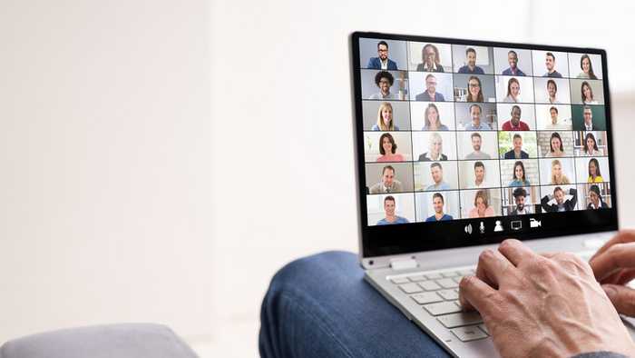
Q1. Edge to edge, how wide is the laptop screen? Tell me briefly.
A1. The laptop screen is roughly 271 millimeters across.

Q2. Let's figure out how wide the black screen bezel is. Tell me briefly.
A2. Measured across, the black screen bezel comes to 271 millimeters.

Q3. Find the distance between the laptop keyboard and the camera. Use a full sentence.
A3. From the lens, the laptop keyboard is about 607 millimeters away.

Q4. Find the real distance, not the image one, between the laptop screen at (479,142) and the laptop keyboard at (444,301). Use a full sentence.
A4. The straight-line distance between the laptop screen at (479,142) and the laptop keyboard at (444,301) is 182 millimeters.

